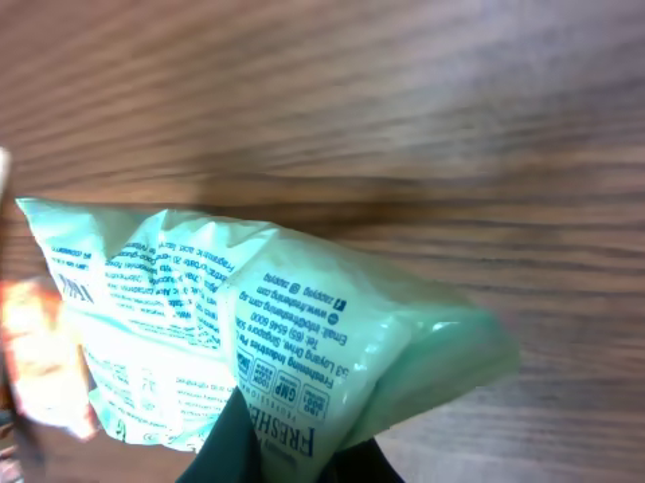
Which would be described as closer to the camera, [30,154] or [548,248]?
[548,248]

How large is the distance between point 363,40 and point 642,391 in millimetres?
142

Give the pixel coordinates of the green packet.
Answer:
[265,337]

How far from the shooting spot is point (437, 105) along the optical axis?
0.140m

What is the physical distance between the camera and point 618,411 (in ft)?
0.474

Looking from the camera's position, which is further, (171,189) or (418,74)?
(171,189)

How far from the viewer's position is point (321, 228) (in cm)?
16.3

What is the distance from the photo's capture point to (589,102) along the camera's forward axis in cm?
12.6

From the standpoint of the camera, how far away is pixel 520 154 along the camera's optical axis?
0.136 meters

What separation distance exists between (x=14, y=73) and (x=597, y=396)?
0.274 m

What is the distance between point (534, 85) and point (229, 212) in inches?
4.52

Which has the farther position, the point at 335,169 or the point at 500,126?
the point at 335,169

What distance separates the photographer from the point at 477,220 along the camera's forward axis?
0.145 metres

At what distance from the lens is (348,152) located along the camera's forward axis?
15.3 centimetres

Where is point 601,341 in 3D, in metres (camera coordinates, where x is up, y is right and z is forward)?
(-0.032, 0.088, 0.141)

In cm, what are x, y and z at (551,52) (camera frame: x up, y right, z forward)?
(5.4, 6.5, 12.6)

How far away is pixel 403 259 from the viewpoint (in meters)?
0.156

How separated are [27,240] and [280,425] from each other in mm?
218
